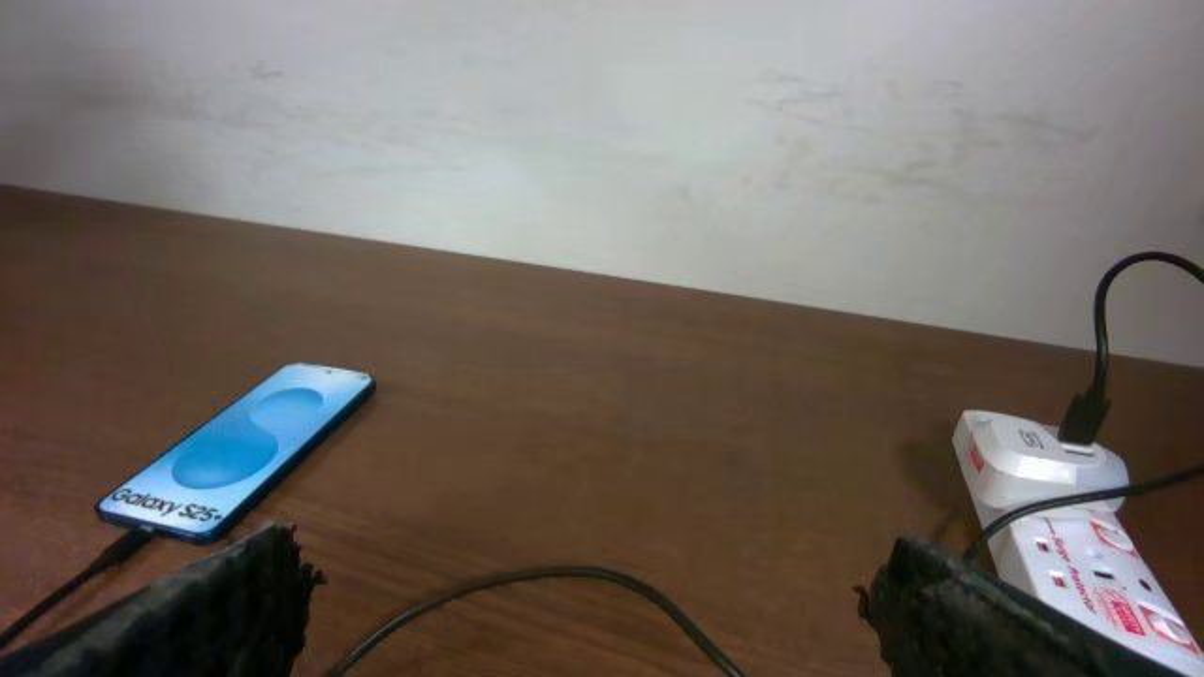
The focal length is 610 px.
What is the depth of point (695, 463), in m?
0.386
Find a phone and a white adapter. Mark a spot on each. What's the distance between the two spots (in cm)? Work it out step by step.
Phone: at (190, 497), depth ≈ 32.6 cm
White adapter: at (1063, 551), depth ≈ 30.2 cm
Gap across the image ≈ 45.2 cm
Depth gap = 32.6 − 30.2 = 2.4 cm
Distance = √(gap across the image² + depth gap²) = √(45.2² + 2.4²) = 45.3 cm
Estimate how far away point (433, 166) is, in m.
0.648
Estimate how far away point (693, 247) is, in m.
0.613
